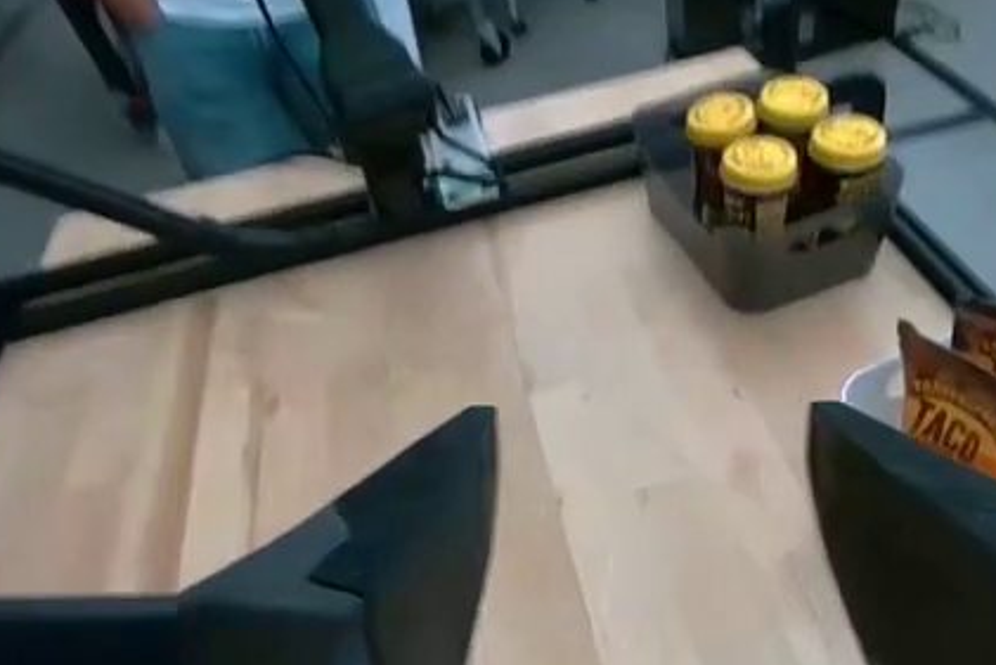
If the gripper moves 30 inches in the direction it points, is it still short of the dark bin @ 779,261, or not? (Y/N)
N
side-to-side offset of the dark bin @ 779,261 from fingertips
(in inches) Round it. Say it as you would aloud.
five inches right
